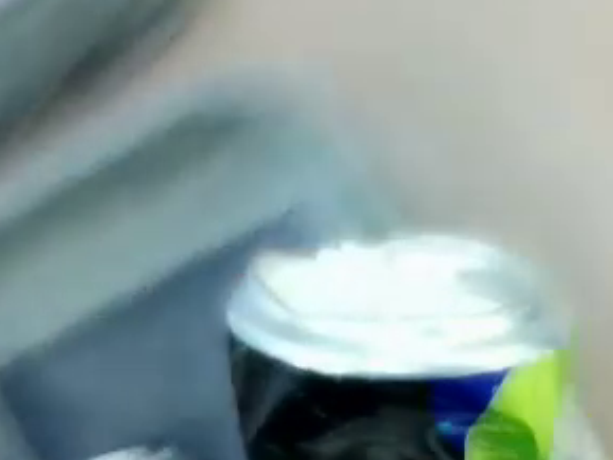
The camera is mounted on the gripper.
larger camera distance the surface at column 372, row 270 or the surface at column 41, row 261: surface at column 41, row 261
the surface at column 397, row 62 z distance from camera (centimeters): 31.1
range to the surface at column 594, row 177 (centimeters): 29.5
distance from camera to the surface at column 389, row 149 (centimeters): 30.9
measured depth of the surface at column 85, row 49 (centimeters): 28.4
